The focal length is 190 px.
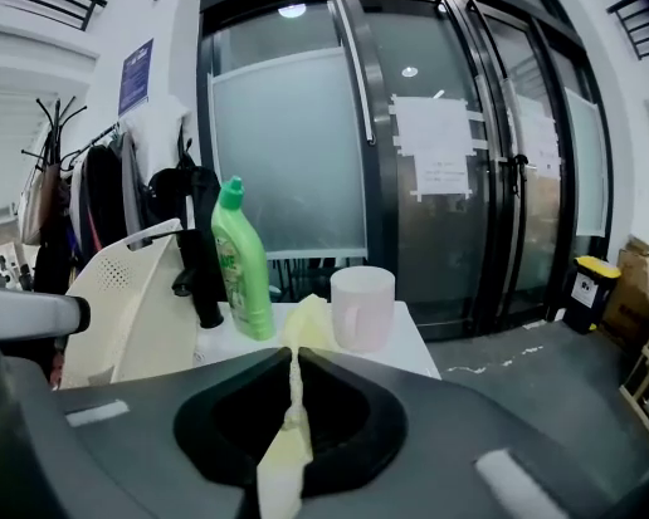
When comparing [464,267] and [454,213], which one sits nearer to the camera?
[454,213]

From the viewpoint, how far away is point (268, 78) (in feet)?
2.78

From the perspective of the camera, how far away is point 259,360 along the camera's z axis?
0.09 m

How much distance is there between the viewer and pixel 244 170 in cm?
102.1

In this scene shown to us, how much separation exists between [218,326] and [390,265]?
0.96 m

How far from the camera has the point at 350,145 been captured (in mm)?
963

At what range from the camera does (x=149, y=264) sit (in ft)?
1.09

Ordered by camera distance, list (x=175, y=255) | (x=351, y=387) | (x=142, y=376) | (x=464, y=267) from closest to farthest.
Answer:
(x=351, y=387), (x=142, y=376), (x=175, y=255), (x=464, y=267)

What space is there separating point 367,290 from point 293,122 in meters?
1.11

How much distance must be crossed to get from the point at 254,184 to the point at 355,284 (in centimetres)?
104.7

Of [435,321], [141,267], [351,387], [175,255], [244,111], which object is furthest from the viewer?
[435,321]

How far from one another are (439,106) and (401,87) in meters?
0.24

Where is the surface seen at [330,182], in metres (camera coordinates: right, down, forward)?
(0.039, -0.432, 1.032)

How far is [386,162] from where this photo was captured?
914 mm

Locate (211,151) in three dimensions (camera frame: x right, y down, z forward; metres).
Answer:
(-0.682, -0.676, 0.951)

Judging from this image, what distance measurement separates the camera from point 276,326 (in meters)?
0.30

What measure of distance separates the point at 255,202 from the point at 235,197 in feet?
3.11

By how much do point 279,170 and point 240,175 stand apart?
0.25 metres

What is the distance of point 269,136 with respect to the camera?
3.140 ft

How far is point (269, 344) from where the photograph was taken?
270mm

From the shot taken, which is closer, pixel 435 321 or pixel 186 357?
pixel 186 357

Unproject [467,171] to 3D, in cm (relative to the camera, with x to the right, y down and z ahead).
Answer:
(83.8, -49.0, 93.0)

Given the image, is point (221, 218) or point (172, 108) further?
point (172, 108)
